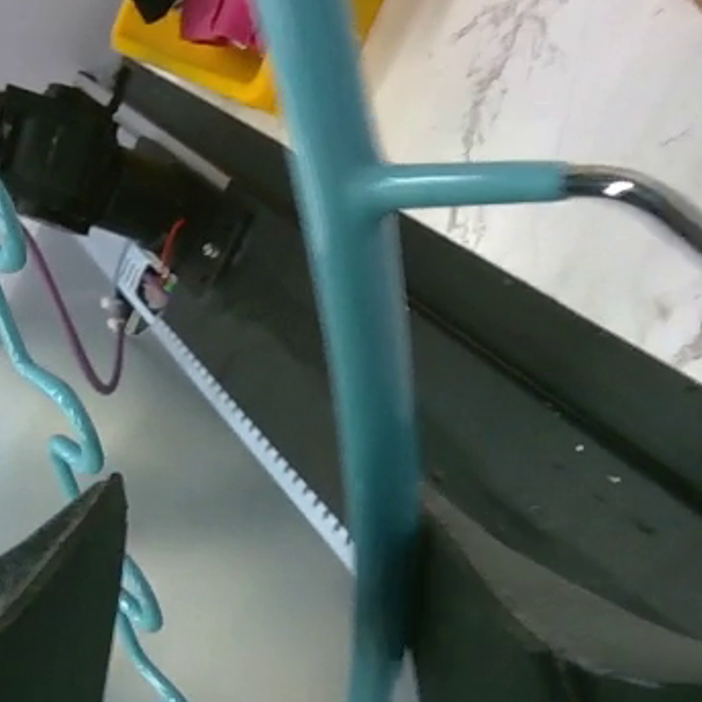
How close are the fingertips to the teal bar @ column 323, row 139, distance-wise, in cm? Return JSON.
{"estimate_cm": 7.8}
